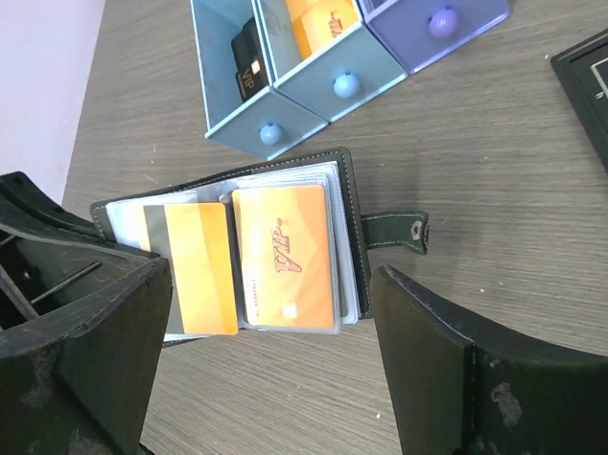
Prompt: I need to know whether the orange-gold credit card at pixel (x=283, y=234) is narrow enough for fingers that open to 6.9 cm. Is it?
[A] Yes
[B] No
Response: A

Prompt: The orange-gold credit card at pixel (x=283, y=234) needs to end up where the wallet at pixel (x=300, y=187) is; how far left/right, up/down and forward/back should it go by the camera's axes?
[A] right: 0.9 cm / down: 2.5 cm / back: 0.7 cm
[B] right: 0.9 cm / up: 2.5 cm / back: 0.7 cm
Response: B

